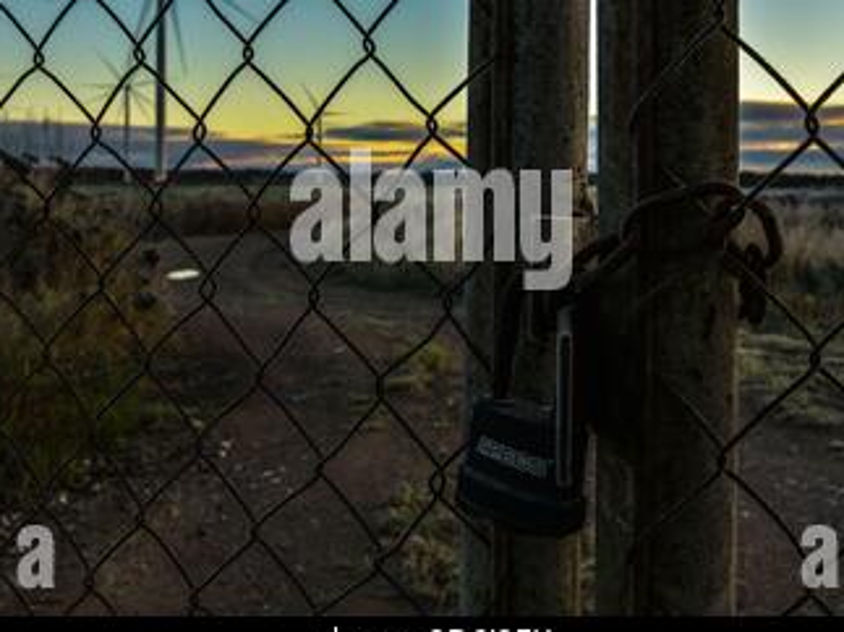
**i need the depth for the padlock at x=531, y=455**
66.0 cm.

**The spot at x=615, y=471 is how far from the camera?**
The camera is 67.0 cm from the spot at x=615, y=471.

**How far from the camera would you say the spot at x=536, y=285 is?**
Somewhere near 69.4 cm.

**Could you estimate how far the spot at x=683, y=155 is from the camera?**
Roughly 64.7 cm.

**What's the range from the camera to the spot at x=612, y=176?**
67.4 cm, roughly.

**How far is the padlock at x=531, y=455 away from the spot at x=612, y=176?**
Roughly 13.5 cm in a straight line.

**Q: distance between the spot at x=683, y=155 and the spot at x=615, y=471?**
Best guess: 14.9 cm.

